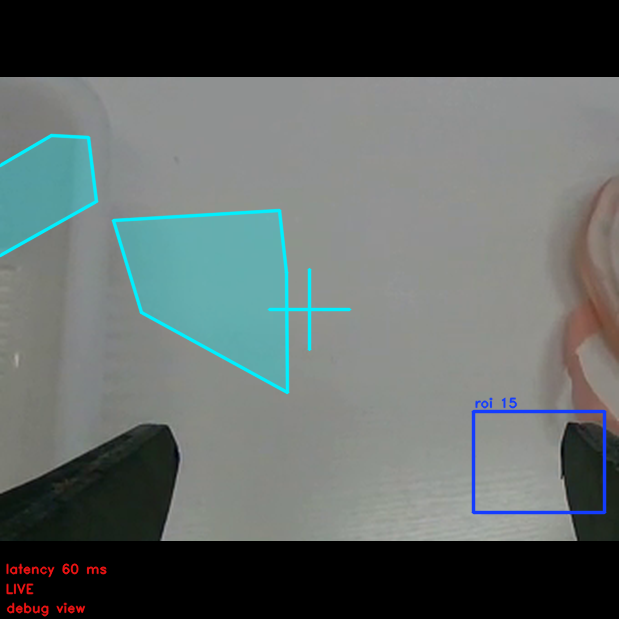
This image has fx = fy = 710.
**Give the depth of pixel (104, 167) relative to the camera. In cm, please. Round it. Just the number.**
31

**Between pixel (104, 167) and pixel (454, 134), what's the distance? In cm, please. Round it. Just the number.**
27

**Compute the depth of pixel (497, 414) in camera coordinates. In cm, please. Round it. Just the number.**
40

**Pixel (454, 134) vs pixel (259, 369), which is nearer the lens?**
pixel (259, 369)

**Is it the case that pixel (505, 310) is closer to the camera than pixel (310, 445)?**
no

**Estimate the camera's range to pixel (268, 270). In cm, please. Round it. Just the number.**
41

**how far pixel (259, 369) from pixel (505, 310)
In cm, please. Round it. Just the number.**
16

